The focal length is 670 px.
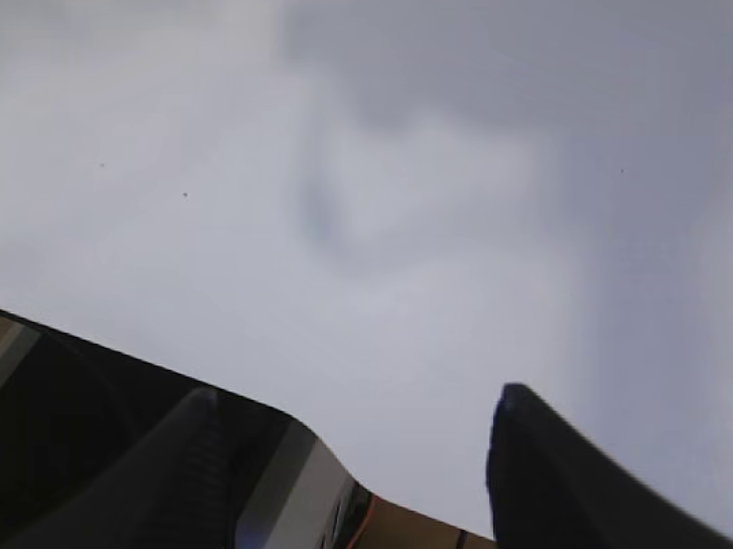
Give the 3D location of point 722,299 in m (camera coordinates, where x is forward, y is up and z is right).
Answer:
(0.274, -0.010, 0.143)

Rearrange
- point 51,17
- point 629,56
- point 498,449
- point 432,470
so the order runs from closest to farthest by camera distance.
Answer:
point 498,449 < point 629,56 < point 51,17 < point 432,470

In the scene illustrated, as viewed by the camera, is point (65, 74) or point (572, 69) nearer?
point (572, 69)

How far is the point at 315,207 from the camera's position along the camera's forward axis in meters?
0.284

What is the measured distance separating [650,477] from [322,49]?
0.229 m

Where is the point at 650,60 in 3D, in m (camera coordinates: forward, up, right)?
(0.253, 0.080, 0.106)

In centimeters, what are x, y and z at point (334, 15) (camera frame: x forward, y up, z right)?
(26.2, 10.1, -1.2)

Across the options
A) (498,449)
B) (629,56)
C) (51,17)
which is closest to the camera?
(498,449)

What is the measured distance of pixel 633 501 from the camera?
8.1 centimetres

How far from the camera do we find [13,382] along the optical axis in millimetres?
607

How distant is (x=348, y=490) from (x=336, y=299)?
24.24 inches

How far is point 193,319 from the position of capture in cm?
30.5

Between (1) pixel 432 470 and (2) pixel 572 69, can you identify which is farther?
(1) pixel 432 470

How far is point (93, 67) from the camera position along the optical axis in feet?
0.917

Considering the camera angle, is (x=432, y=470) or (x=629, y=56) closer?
(x=629, y=56)

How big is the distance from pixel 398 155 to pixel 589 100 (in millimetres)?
76

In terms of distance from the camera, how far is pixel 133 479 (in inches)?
3.38

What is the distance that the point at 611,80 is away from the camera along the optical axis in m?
0.257

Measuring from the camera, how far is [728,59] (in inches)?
9.85

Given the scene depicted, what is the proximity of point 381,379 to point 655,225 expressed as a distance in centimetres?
13.1

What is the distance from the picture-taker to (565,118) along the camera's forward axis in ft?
0.860

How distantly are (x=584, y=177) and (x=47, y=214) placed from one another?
23.1 cm

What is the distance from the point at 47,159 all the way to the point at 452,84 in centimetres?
17.7
